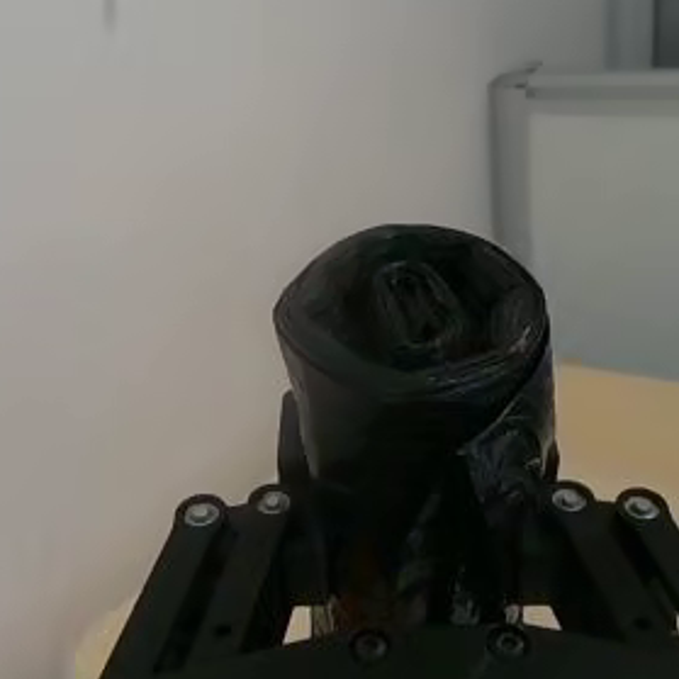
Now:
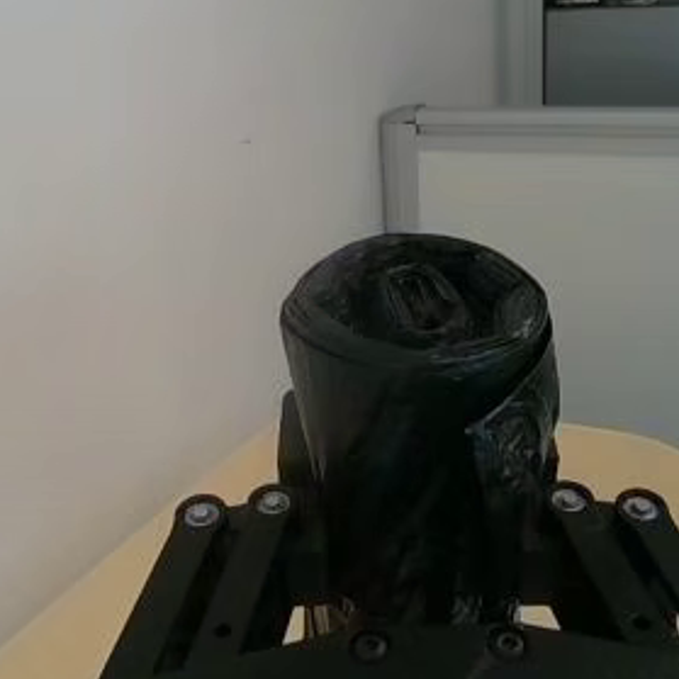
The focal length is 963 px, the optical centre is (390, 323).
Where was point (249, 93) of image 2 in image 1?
[368, 58]
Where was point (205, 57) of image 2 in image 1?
[327, 23]
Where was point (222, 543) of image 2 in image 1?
on the gripper
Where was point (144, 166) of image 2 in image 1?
[270, 129]
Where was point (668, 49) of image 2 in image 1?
out of view
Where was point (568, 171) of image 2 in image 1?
out of view
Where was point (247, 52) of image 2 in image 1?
[366, 17]
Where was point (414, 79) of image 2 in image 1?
[526, 41]
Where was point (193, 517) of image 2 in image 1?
on the gripper
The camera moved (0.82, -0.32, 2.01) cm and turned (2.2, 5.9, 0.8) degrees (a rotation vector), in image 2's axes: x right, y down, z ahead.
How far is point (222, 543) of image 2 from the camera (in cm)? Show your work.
Match in image 1: it moves with the camera, so can't triangulate
Estimated depth ≈ 15.3 cm
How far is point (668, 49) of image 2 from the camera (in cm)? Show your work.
Match in image 1: out of view, so can't triangulate
Estimated depth ≈ 101.7 cm
